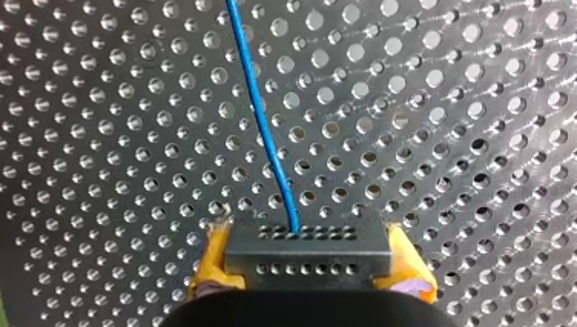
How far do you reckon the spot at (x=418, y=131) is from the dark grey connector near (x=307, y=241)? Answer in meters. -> I'd say 0.165m.
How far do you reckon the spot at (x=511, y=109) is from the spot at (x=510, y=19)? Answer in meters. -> I'd say 0.047m.
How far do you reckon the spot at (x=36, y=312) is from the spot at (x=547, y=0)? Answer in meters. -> I'd say 0.388m.
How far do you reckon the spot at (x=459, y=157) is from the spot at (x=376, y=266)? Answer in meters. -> I'd say 0.168m.
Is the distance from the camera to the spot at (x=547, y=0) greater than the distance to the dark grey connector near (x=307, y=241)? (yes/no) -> yes
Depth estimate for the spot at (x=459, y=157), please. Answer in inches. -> 10.1in from the camera.
